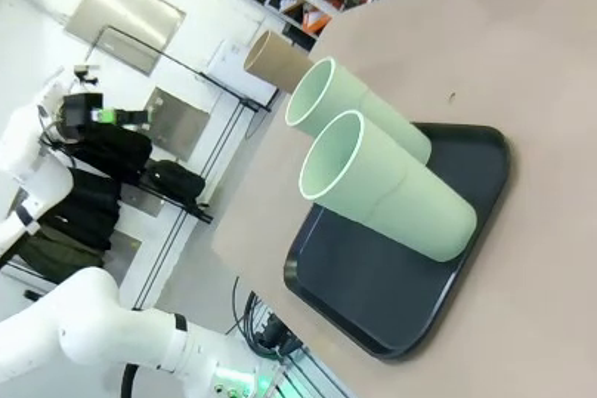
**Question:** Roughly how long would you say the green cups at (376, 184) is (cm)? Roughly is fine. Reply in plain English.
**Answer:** The overall length of the green cups at (376, 184) works out to 17 centimeters.

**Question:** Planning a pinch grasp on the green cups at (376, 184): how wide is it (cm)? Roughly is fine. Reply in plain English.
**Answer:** The estimated width of the green cups at (376, 184) is 7 centimeters.

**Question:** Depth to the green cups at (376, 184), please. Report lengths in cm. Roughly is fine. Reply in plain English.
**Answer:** The green cups at (376, 184) is at a depth of 43 centimeters.

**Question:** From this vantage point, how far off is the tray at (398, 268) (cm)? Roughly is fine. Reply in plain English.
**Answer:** The tray at (398, 268) is at a depth of 58 centimeters.

